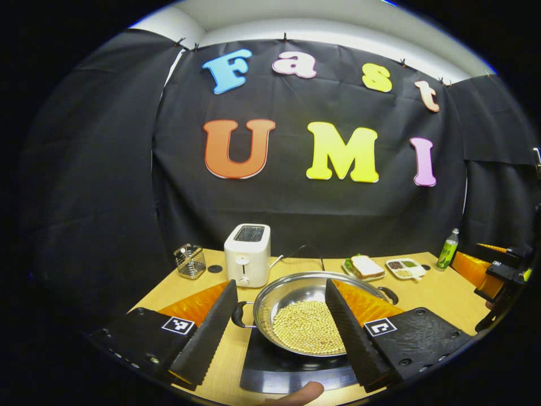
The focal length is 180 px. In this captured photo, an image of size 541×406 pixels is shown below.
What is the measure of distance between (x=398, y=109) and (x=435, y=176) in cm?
45.9

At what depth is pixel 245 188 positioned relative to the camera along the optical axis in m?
0.743

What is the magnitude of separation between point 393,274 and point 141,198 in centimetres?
103.9

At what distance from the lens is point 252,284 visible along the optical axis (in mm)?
462

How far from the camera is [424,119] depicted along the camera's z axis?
0.617m

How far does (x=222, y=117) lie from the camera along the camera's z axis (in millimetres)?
708

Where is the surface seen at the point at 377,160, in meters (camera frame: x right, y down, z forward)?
(0.493, -0.226, 0.710)

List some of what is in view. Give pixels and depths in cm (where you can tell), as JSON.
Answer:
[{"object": "sandwich plate", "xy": [365, 266], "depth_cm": 53.7}, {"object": "wire utensil holder", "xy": [189, 261]}, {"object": "black induction cooktop", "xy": [289, 369]}, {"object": "white toaster", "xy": [248, 254], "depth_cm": 44.5}, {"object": "steel pot", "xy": [297, 288], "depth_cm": 36.7}, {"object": "divided tray", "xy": [404, 268], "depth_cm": 50.4}]

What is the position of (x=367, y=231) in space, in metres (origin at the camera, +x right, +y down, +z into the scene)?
(0.448, 0.150, 0.738)

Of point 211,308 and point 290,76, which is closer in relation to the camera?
point 211,308

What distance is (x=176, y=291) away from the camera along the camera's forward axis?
1.324 ft

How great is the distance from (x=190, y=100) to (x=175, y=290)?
0.885 meters

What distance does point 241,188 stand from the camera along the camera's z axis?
742 mm

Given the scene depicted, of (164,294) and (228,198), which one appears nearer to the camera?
(164,294)

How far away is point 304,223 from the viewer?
2.476 ft

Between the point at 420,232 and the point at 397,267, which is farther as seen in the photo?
the point at 420,232

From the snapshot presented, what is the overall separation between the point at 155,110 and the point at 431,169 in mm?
1412

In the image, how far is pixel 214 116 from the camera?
70.4 cm
